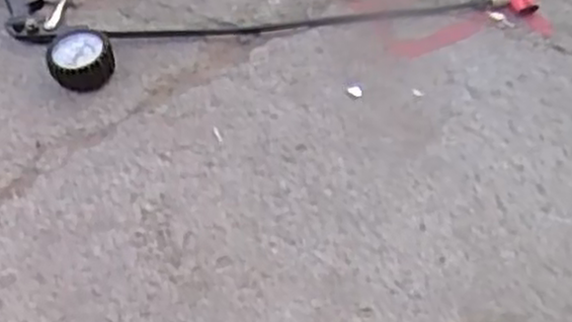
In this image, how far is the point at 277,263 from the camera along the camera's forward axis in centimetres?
75.1

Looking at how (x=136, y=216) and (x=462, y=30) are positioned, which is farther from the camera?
(x=462, y=30)

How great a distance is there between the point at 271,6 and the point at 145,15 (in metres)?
0.154

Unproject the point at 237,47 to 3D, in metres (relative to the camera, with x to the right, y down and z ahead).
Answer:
(-0.056, -0.131, 0.911)

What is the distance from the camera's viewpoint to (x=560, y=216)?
78.9cm

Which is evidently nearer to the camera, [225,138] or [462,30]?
[225,138]

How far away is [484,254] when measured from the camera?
2.464ft

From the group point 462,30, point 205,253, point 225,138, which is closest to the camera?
point 205,253

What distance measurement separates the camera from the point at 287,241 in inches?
30.02

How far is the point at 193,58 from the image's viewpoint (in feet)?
2.990

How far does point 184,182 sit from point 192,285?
0.115 meters

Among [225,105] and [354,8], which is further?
[354,8]

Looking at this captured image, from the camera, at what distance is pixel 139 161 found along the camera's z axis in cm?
82.3

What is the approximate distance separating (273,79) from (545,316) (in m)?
0.379

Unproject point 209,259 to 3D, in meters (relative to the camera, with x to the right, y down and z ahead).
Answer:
(-0.074, 0.095, 0.760)

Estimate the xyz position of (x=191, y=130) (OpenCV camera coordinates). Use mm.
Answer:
(-102, -32, 841)

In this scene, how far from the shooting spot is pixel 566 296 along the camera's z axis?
29.22 inches

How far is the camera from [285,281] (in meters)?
0.742

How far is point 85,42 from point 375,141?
343 millimetres

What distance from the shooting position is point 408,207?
787mm

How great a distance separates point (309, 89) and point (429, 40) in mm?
160

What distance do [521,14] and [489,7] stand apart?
0.037 meters

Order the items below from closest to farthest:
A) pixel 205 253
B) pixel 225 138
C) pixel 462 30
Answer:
pixel 205 253
pixel 225 138
pixel 462 30
